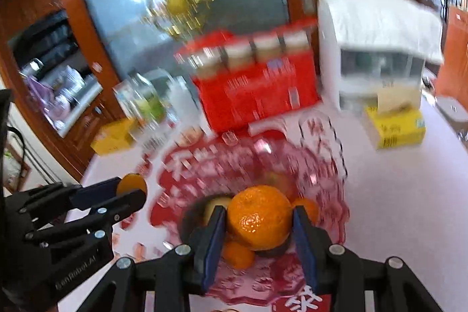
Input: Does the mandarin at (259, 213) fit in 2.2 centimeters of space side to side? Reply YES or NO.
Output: NO
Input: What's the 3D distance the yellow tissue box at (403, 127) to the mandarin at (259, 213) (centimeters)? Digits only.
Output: 39.7
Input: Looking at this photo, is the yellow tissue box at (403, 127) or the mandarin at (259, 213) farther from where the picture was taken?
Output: yellow tissue box
